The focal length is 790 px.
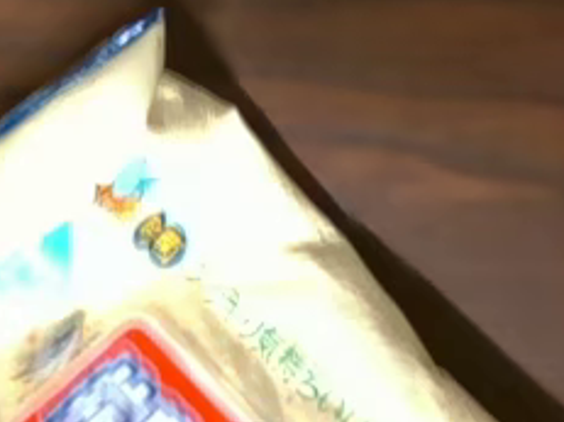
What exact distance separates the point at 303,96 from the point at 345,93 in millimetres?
11

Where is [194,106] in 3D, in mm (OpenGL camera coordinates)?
(-22, 26, -198)

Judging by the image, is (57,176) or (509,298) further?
(509,298)

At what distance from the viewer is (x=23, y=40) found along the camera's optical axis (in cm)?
20.3

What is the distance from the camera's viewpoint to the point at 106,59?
0.187m

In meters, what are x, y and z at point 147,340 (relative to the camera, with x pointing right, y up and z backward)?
(-0.032, -0.031, -0.185)

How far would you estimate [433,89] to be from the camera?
21.0cm

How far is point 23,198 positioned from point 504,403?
5.31 inches

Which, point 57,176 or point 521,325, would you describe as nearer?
point 57,176

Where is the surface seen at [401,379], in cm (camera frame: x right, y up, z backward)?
(2.6, -3.9, -18.8)

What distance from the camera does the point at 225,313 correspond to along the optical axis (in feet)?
0.629

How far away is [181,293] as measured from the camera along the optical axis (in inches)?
7.54

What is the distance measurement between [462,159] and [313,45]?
4.8 cm

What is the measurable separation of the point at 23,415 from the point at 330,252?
84 mm

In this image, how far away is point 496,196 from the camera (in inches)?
8.37

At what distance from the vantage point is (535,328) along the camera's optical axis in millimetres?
217

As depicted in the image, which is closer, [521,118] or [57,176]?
[57,176]

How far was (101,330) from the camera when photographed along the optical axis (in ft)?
0.609

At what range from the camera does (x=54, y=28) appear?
20.3 centimetres

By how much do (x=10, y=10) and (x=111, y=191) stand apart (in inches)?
2.38

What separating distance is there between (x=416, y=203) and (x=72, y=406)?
0.329ft
